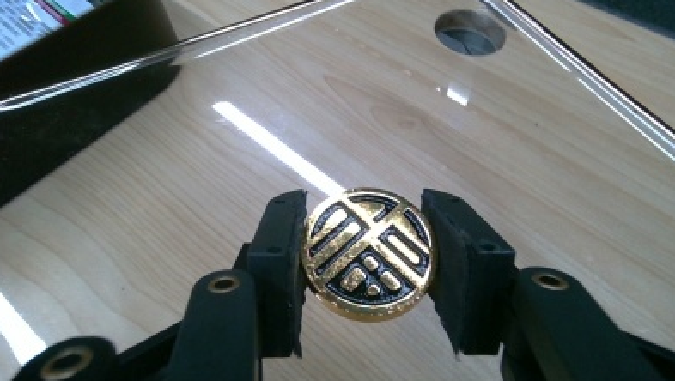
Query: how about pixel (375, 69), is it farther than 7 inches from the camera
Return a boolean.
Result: True
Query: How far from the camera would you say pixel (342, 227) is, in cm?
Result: 9.0 centimeters
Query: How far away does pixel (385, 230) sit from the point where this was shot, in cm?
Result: 8.9 centimeters
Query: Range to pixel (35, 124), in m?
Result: 0.181 meters
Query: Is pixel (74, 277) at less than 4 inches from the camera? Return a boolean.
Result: False
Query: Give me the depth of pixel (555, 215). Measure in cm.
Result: 19.4 centimeters
